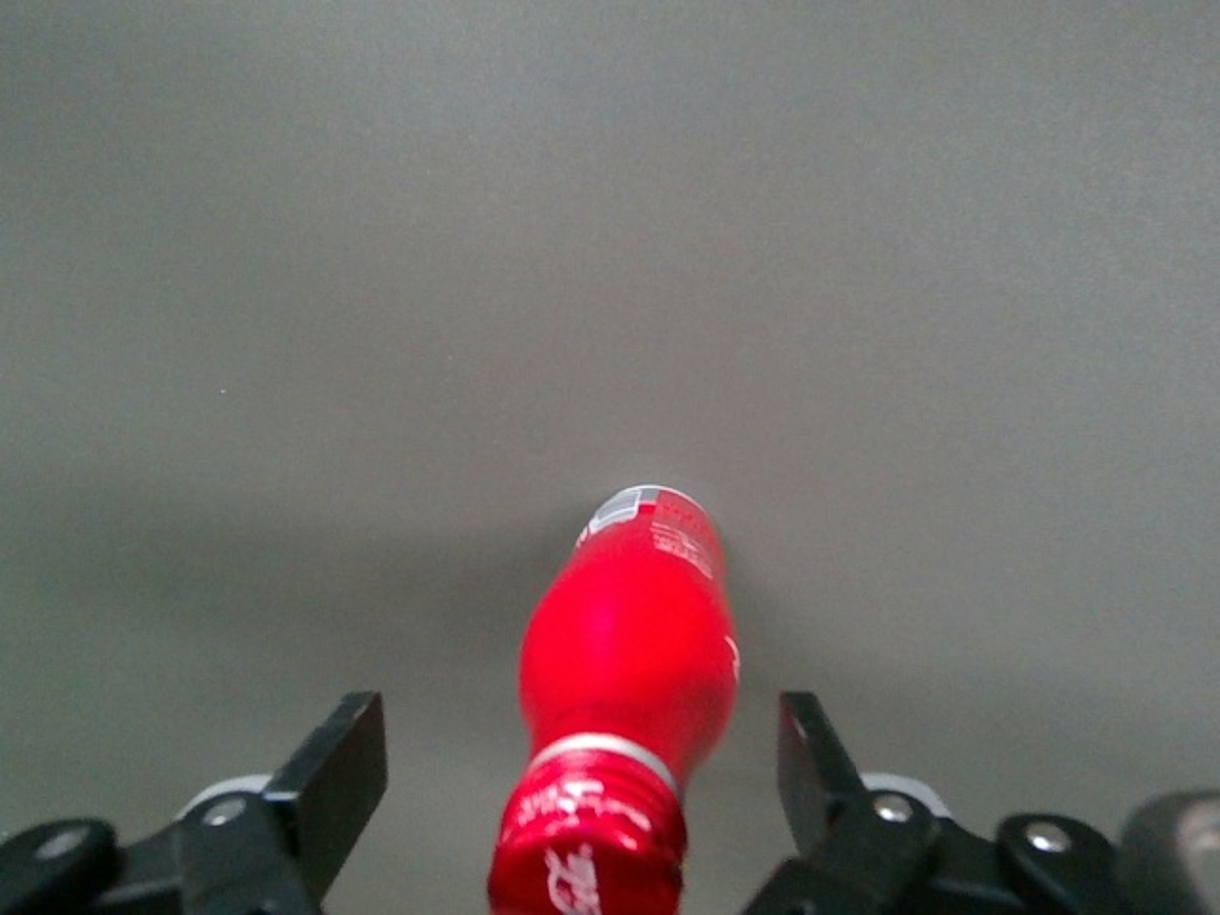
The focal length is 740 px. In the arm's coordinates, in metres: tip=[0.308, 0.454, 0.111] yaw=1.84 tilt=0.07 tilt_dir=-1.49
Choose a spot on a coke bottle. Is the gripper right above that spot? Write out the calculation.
Coke bottle: pixel (630, 652)
Going straight down, the gripper lands at: (572, 710)
Offset right in the picture ≈ 0.013 m
Offset up in the picture ≈ 0.016 m
Picture right, in the arm's axes = (cos(yaw), sin(yaw)) = (cos(1.84), sin(1.84)) = (-0.266, 0.964)
Picture up, in the arm's axes = (-sin(yaw), cos(yaw)) = (-0.964, -0.266)
Move = offset right × picture right + offset up × picture up = 0.013 × (-0.266, 0.964) + 0.016 × (-0.964, -0.266) = (-0.019, 0.008) m
Target = tip + move = (0.308, 0.454) + (-0.019, 0.008) = (0.289, 0.462) m
Distance to move = √((-0.019)² + 0.008²) = 0.021 m
Lined up (within 0.02 m)? 0.021 ≥ 0.02, so no
